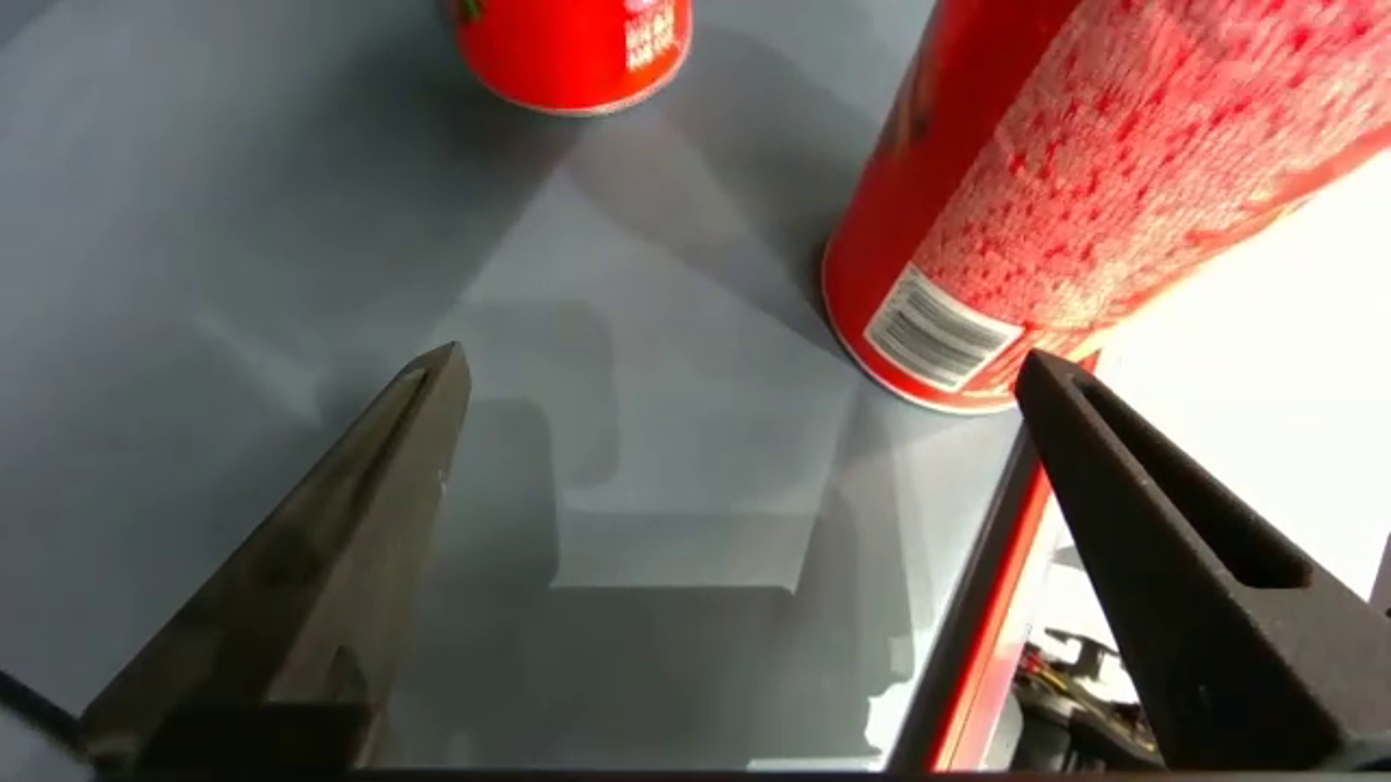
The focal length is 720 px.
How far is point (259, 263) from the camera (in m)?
0.179
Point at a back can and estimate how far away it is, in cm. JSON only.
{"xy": [570, 51], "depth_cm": 17.5}
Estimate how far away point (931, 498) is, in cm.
16.7
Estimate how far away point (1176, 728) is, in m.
0.087
